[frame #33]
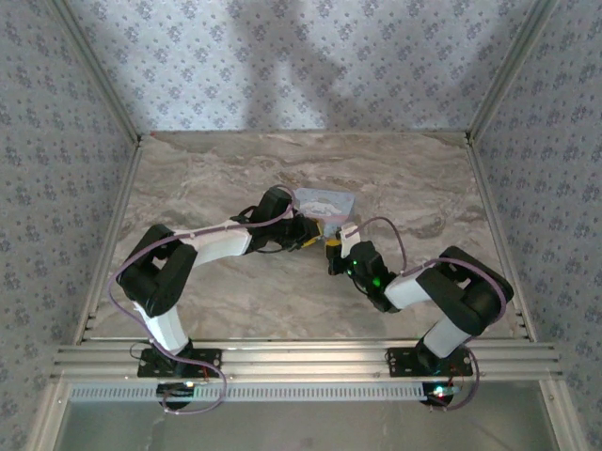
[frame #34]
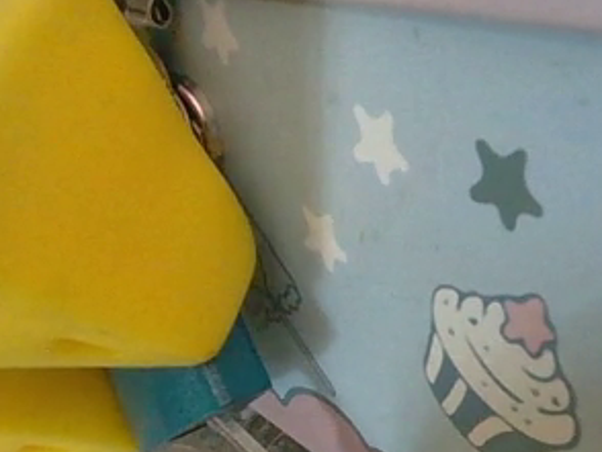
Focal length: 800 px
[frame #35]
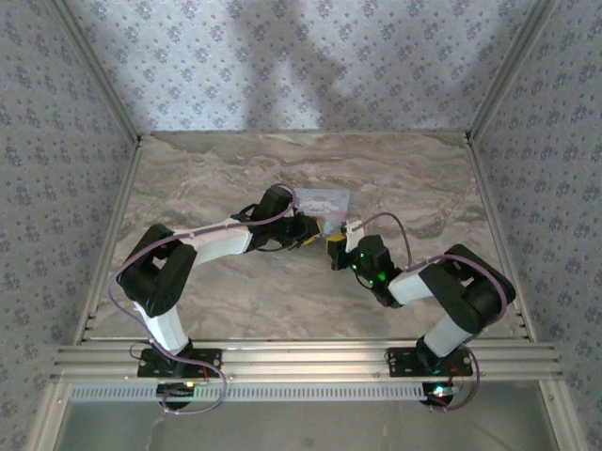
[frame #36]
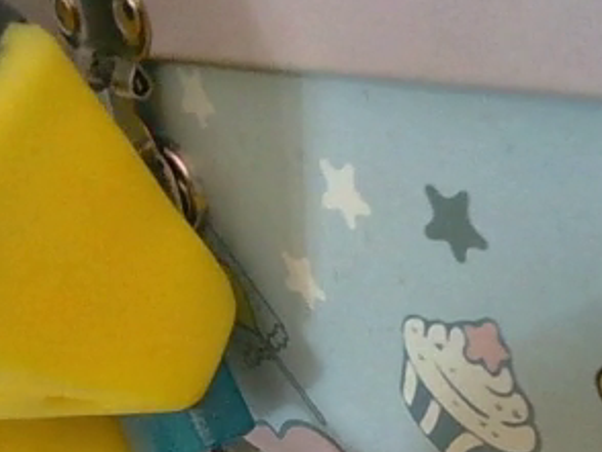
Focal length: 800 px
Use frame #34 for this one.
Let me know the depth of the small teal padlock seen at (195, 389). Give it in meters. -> 0.10 meters
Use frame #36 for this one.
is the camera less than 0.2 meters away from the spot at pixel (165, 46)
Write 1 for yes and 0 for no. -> 1
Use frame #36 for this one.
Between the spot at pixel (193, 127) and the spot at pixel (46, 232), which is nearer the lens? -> the spot at pixel (46, 232)
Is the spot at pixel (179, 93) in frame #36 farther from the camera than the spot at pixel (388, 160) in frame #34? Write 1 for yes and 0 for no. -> 1
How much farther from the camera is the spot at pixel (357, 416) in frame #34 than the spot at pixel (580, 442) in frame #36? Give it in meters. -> 0.02 meters
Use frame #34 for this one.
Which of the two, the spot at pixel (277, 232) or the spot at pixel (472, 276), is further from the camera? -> the spot at pixel (277, 232)
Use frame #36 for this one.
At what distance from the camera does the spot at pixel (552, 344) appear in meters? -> 0.07 meters
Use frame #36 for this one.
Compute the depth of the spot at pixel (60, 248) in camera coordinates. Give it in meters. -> 0.08 meters
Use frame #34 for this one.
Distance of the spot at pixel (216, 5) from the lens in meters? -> 0.08 meters
